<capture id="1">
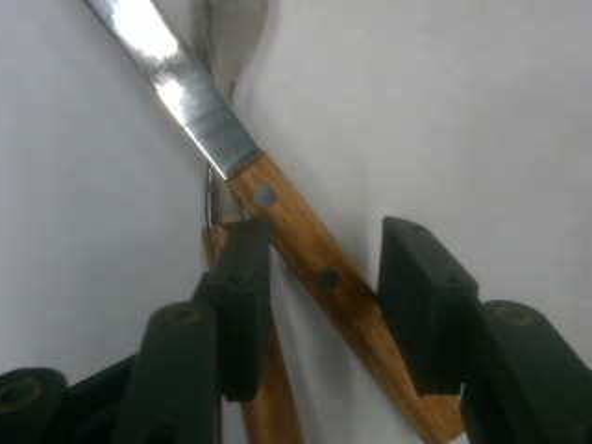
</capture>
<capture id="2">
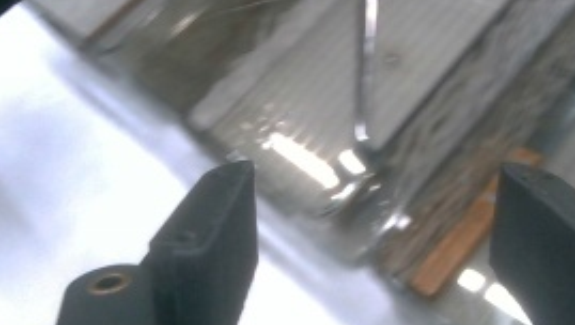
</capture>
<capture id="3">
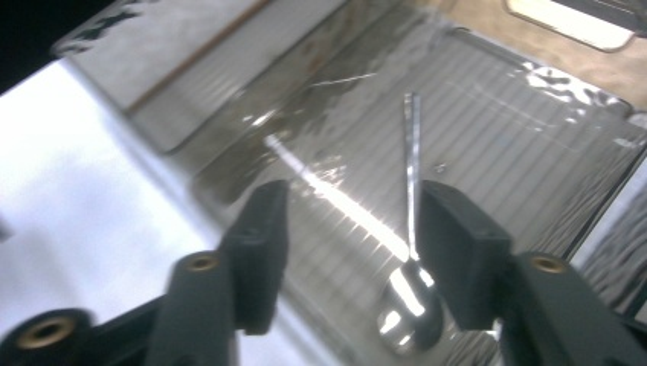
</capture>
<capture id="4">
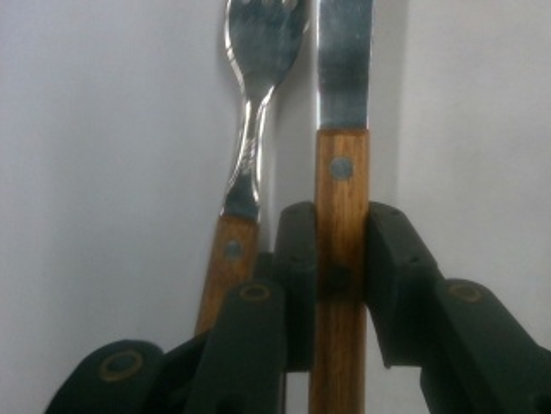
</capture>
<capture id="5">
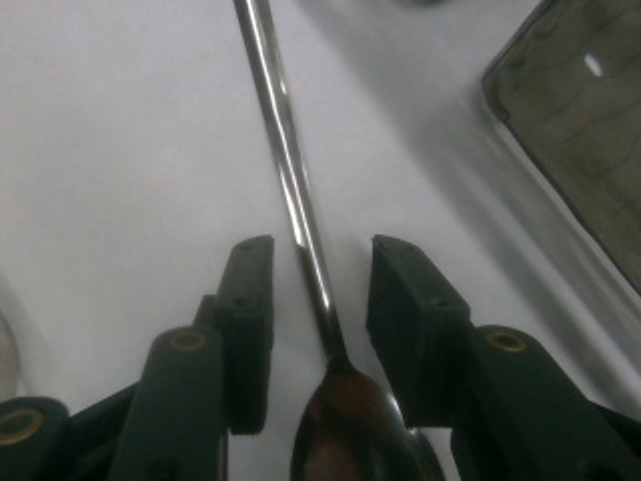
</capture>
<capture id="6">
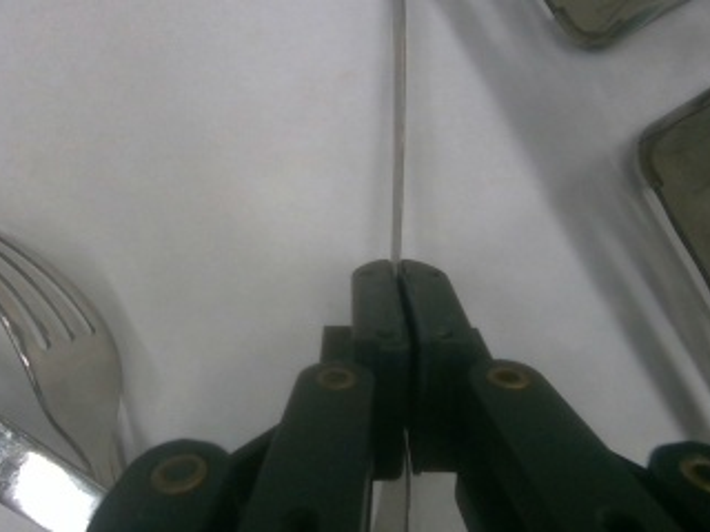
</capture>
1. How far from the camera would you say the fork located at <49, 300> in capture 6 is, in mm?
113 millimetres
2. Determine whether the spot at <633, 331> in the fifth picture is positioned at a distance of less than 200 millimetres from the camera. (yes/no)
Yes
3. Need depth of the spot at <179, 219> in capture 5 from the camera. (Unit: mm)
115 millimetres
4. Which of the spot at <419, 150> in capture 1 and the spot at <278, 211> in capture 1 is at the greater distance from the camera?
The spot at <419, 150> in capture 1
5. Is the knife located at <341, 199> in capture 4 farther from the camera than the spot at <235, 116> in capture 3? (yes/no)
No
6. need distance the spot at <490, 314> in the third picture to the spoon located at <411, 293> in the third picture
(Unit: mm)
129 millimetres
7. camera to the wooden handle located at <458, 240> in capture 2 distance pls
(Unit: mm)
226 millimetres
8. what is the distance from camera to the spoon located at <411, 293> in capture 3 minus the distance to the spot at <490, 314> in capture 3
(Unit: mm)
123 millimetres
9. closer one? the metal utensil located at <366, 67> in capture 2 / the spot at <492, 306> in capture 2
The spot at <492, 306> in capture 2
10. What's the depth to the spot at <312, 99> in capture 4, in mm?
128 millimetres
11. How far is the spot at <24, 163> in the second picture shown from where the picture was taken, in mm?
370 millimetres
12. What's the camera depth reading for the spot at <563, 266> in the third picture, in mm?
66 millimetres
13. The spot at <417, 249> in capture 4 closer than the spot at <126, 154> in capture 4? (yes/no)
Yes
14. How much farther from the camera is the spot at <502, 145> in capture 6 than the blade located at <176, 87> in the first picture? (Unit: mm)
23 millimetres
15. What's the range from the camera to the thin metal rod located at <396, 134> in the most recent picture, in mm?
125 millimetres
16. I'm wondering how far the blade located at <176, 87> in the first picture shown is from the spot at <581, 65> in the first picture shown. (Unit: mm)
118 millimetres
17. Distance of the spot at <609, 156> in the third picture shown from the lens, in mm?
222 millimetres
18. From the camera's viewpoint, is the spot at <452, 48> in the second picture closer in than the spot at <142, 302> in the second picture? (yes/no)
No
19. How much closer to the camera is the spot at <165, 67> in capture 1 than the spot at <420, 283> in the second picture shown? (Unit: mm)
113 millimetres
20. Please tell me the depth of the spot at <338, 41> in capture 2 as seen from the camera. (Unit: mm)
333 millimetres
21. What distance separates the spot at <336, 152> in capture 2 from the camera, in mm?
287 millimetres
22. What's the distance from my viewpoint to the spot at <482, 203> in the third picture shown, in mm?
221 millimetres
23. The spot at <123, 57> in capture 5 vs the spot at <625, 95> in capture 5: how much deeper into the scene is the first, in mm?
34 millimetres
